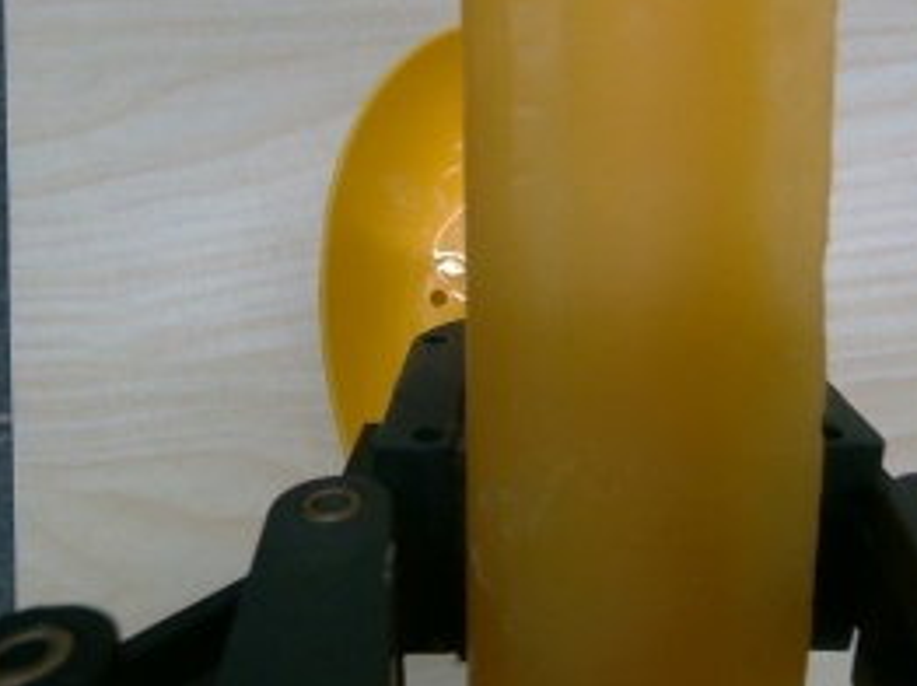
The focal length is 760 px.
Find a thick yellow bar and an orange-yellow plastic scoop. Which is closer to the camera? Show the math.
Thick yellow bar: pixel (652, 8), depth ~ 5.9 cm
Orange-yellow plastic scoop: pixel (393, 211), depth ~ 16.6 cm
Compare the depths: 5.9 < 16.6
Answer: thick yellow bar
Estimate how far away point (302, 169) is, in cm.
21.5
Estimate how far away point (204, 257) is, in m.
0.210
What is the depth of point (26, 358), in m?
0.202
